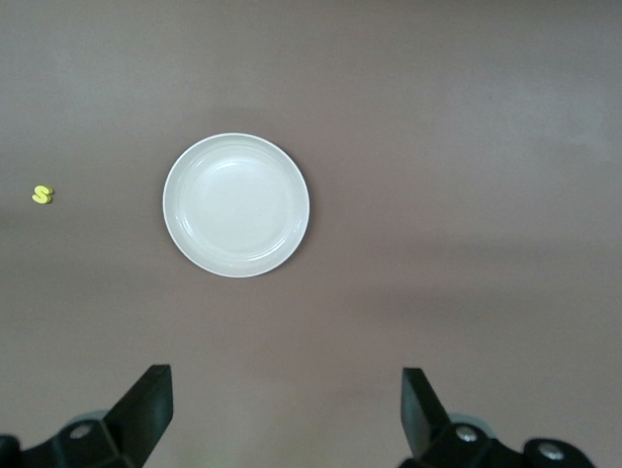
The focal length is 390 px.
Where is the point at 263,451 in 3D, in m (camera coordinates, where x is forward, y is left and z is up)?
(0.643, 0.078, -0.358)

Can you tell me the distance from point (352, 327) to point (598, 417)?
44.6 cm

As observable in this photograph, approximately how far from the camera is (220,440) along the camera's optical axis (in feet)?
2.09

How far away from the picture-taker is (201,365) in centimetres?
61.0

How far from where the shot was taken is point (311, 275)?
0.58m

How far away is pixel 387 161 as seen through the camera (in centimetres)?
54.7

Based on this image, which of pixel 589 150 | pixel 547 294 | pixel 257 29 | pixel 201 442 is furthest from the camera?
pixel 201 442

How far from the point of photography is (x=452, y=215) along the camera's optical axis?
56.5 cm

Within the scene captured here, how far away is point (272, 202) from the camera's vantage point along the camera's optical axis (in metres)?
0.55

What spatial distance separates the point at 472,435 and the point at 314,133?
0.48 m

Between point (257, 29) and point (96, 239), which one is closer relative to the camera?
point (257, 29)

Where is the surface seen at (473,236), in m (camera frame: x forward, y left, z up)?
(0.572, -0.240, -0.004)

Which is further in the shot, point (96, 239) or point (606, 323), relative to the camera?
point (606, 323)

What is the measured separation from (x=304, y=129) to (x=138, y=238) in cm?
28.6

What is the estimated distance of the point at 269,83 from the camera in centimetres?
52.3

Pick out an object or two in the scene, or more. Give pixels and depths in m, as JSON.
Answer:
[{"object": "beige plate", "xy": [236, 205], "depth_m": 0.554}]

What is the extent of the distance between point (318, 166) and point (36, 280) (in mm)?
445

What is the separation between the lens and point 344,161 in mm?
547
